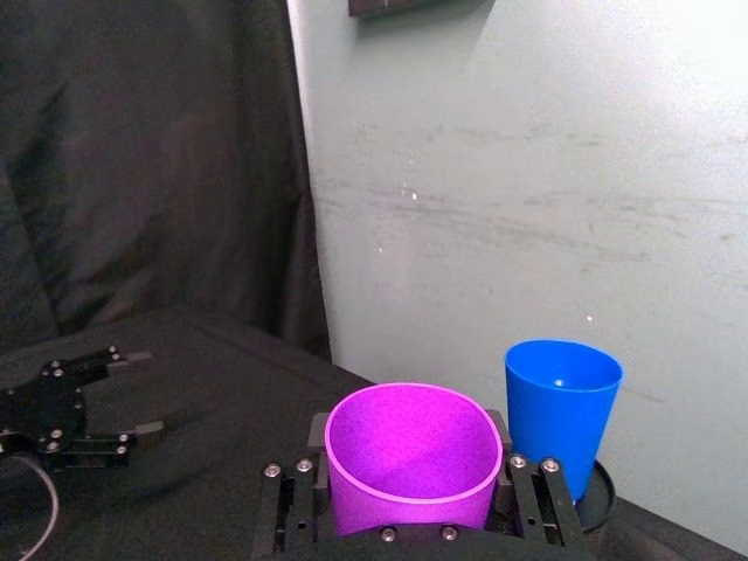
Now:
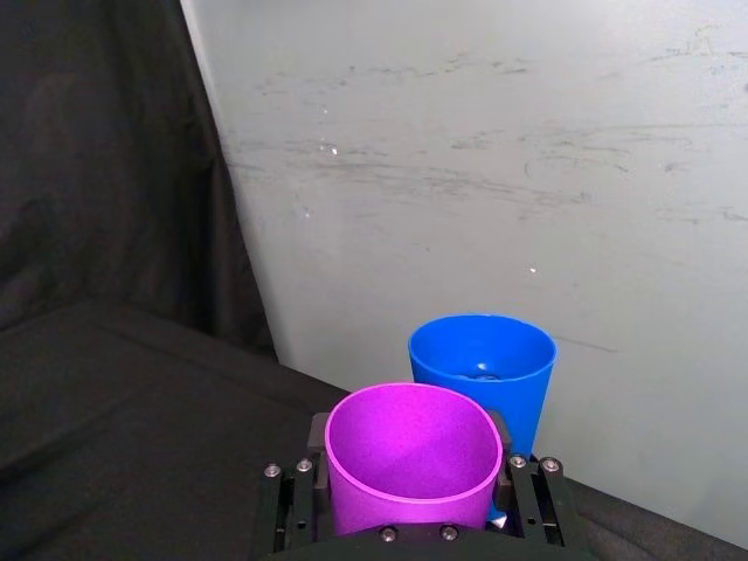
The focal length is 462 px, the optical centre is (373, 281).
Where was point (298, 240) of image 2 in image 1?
[368, 271]
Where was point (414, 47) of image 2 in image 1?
[499, 115]
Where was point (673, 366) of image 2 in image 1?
[721, 421]
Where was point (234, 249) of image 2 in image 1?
[308, 274]
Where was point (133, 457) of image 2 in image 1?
[238, 434]
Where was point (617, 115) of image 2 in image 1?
[679, 188]
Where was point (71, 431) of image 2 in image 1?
[184, 408]
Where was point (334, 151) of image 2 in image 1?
[414, 196]
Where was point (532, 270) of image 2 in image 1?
[588, 318]
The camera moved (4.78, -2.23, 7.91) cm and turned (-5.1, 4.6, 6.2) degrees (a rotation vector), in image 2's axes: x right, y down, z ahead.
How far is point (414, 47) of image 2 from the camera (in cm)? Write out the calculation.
Match in image 1: (499, 115)
Lens distortion: small
Without the rotation = (499, 115) rotated by (5.1, -4.6, -6.2) degrees = (443, 59)
Shift in x = 443 - 414 = 29 px
Pixels from centre = 443 - 373 = 70 px
Depth = (focal length * move right - pixels from centre * move ahead) / shift = (462 * 4.78 - 70 * 7.91) / 29 = (2208.36 - 553.7) / 29 = 1654.66 / 29 = 57.1 cm
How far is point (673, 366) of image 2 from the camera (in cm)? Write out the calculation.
Match in image 1: (721, 421)
Lens distortion: small
Without the rotation = (721, 421) rotated by (5.1, -4.6, -6.2) degrees = (670, 338)
Shift in y = 338 - 366 = -28 px
Pixels from centre = 338 - 281 = 57 px
Depth = (focal length * move down - pixels from centre * move ahead) / shift = (462 * (-2.23) - 57 * 7.91) / (-28) = (-1030.26 - 450.87) / (-28) = -1481.13 / (-28) = 52.9 cm
